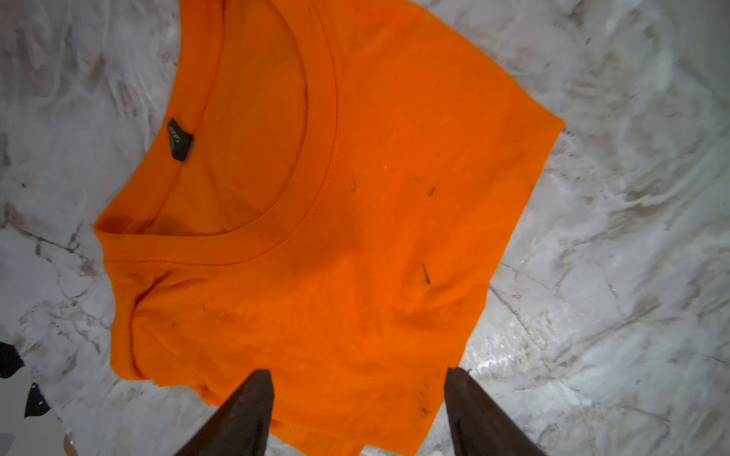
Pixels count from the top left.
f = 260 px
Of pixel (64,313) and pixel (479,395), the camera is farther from pixel (64,313).
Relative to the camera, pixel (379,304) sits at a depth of 15.8 cm.
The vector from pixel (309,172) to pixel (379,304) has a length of 8.5 cm.
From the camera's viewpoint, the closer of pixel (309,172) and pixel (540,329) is pixel (309,172).
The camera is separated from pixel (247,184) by 15.0 cm.
